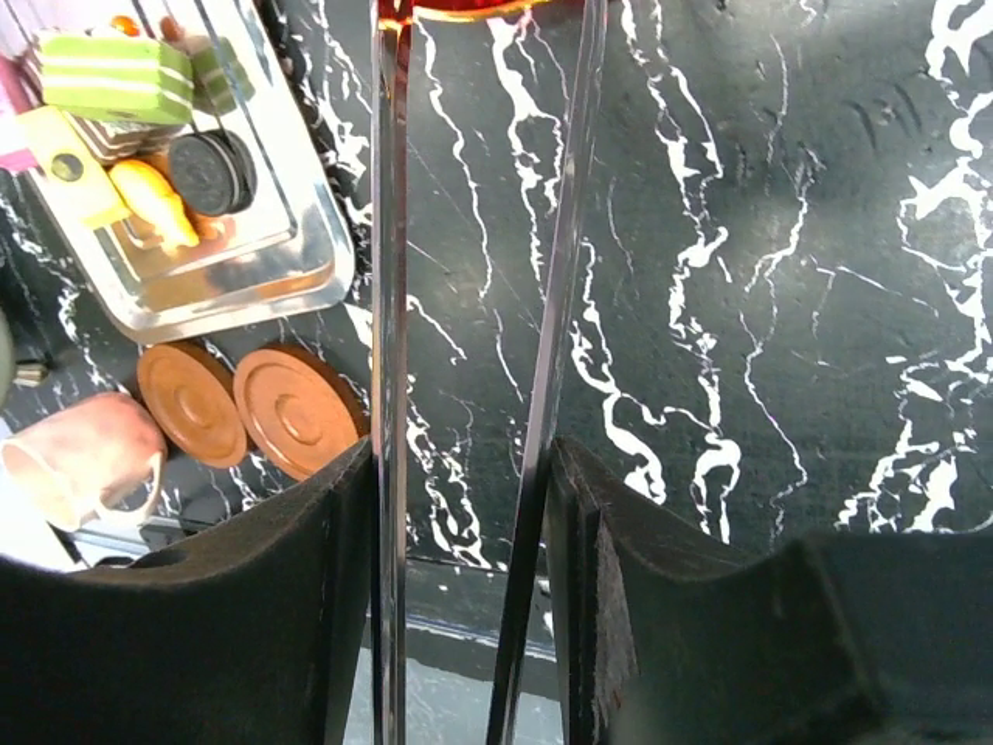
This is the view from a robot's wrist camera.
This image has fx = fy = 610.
[request] Should the robot move its gripper left or right to get away from the pink cup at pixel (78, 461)?
1. left
2. right
[reply] 2
[request] Of the two objects the brown saucer at pixel (183, 384) and the green-and-white sweet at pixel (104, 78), which is at the smaller distance from the gripper's fingertips?
1. the brown saucer
2. the green-and-white sweet
[reply] 2
[request] would the gripper's fingertips end up beyond the pink cup after going 0.12 metres forward?
1. No
2. Yes
[reply] 1
